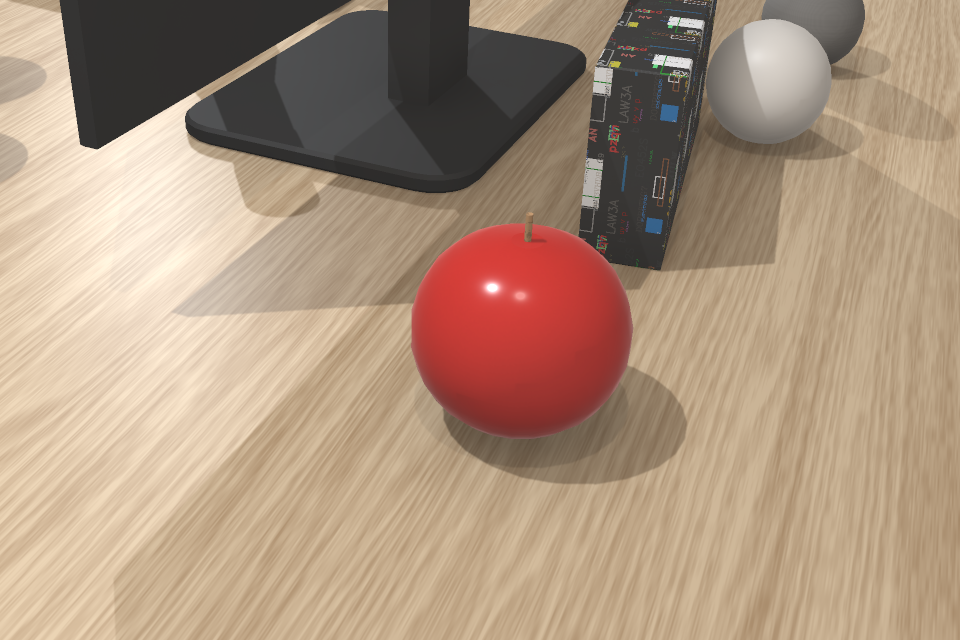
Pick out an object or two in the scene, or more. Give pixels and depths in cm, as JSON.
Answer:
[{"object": "ball", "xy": [768, 81], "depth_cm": 63.2}]

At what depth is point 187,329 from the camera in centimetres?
49.4

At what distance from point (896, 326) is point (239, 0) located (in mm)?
314

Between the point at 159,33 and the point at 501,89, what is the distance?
26.6 cm

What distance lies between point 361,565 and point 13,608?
104 millimetres

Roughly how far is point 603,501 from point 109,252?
261 mm

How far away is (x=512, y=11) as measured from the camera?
2.795 ft

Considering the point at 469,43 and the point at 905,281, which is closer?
the point at 905,281

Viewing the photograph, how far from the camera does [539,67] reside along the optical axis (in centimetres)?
73.4

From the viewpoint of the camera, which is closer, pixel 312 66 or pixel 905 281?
pixel 905 281

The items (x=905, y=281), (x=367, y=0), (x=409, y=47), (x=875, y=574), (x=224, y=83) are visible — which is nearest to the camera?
(x=875, y=574)

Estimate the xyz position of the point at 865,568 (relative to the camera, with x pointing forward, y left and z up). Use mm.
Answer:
(393, -124, -80)

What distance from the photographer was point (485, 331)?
0.40m

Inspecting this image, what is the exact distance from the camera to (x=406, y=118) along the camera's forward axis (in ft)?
2.17

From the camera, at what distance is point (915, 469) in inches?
17.22

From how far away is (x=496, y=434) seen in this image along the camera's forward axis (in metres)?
0.43

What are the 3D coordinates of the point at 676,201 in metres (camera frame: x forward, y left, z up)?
(0.589, -0.095, 0.057)

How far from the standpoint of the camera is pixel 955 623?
14.73 inches
